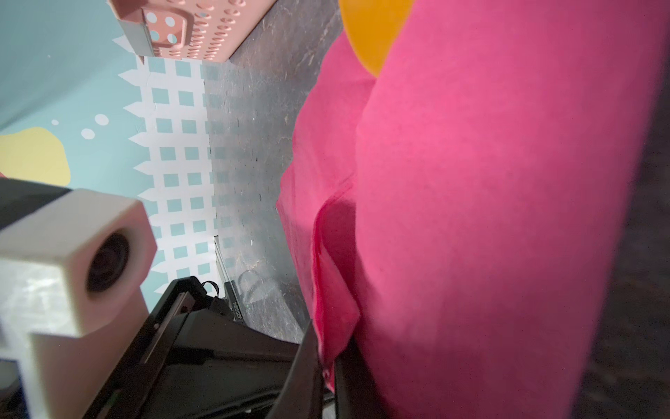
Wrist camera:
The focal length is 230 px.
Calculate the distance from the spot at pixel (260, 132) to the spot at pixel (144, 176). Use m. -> I get 0.510 m.
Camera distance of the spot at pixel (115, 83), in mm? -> Depth: 491 mm.
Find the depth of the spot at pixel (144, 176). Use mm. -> Roughly 550 mm from the viewpoint.
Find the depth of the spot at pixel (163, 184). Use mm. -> Maybe 573 mm.
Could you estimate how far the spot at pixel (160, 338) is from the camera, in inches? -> Somewhere near 4.4 in.
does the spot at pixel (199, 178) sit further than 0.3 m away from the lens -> yes
